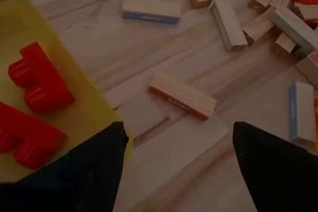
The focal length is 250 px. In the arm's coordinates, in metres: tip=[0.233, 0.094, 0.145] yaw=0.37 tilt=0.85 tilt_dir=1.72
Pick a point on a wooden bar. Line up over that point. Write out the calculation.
Wooden bar: pixel (181, 95)
Spot straight below the gripper: (132, 179)
Offset right in the image ≈ 0.047 m
Offset up in the image ≈ 0.087 m
Image right, in the arm's axes = (cos(yaw), sin(yaw)) = (cos(0.37), sin(0.37)) = (0.932, 0.362)
Image up, in the arm's axes = (-sin(yaw), cos(yaw)) = (-0.362, 0.932)
Move = offset right × image right + offset up × image up = 0.047 × (0.932, 0.362) + 0.087 × (-0.362, 0.932) = (0.012, 0.098) m
New position = tip + move = (0.233, 0.094) + (0.012, 0.098) = (0.245, 0.192) m
Distance to move = √(0.012² + 0.098²) = 0.099 m
Lined up to begin with (within 0.02 m)? 0.099 ≥ 0.02, so no
